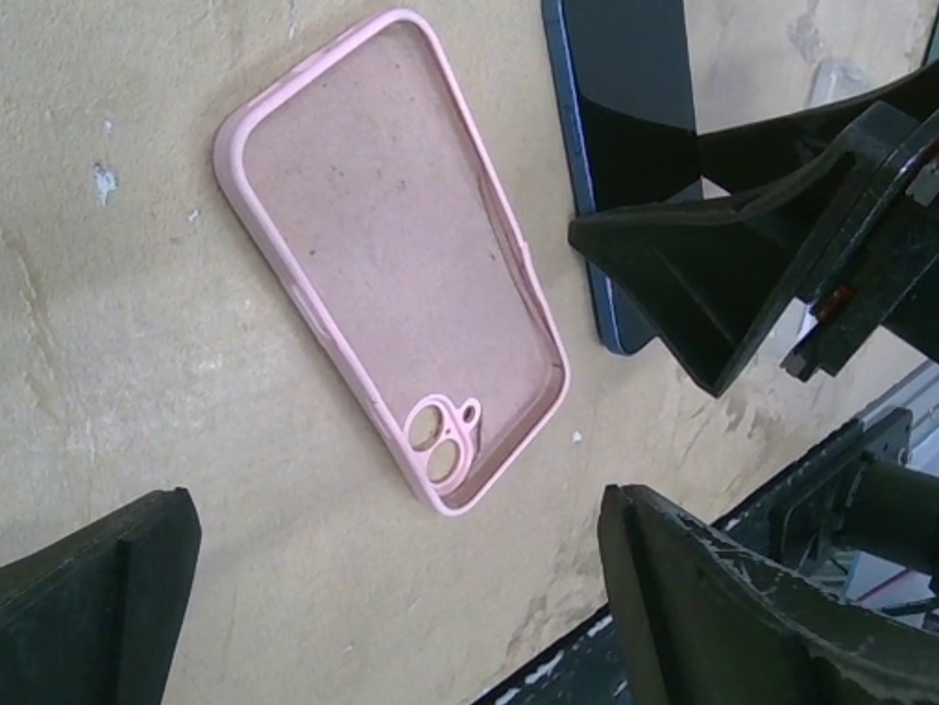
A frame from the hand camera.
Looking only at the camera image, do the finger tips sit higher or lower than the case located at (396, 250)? lower
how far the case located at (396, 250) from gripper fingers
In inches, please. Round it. ~4 inches
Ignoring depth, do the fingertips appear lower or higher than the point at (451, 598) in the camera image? higher
